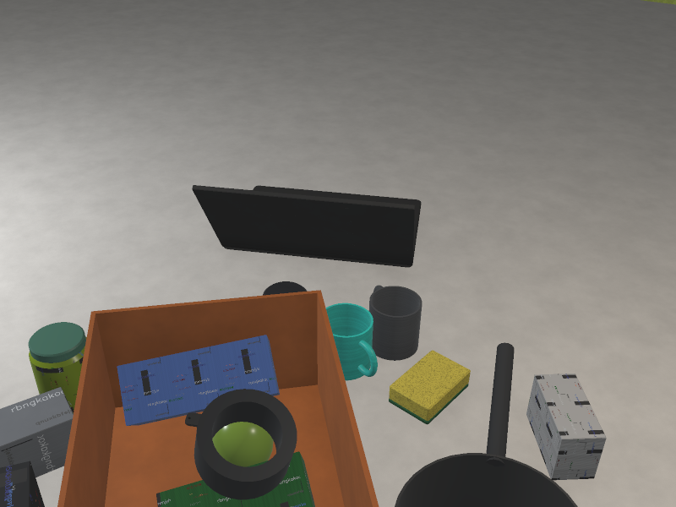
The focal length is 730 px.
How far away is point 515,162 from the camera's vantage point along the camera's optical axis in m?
1.72

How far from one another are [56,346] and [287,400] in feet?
1.06

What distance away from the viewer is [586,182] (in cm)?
163.7

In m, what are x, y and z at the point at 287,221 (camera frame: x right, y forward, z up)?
(-0.085, 1.239, 0.054)

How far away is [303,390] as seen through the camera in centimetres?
106.2

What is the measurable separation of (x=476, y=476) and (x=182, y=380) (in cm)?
37.2

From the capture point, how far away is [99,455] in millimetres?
883

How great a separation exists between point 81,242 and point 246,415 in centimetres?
71.3

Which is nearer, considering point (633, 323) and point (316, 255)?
point (633, 323)

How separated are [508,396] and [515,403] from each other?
0.594 feet

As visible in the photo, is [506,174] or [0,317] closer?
[0,317]

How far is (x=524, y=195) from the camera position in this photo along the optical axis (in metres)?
1.58

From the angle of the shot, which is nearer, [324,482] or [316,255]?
[324,482]

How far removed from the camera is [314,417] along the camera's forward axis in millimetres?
1019

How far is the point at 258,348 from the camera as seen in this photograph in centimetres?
91.9

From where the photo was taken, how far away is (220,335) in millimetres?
992

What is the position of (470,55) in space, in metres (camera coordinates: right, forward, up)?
(0.432, 2.386, 0.648)
